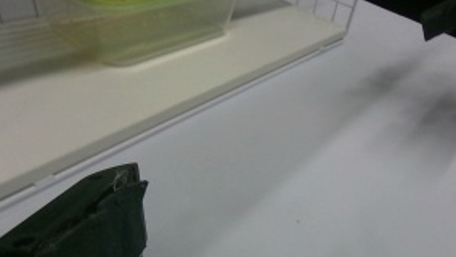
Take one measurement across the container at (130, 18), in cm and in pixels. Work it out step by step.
True size ~ 13.9 cm
Edge pixels: (48, 20), (228, 20)
Size in pixels = 228 - 48 = 180 px
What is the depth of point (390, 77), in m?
0.362
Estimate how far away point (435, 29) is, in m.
0.291
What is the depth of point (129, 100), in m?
0.226
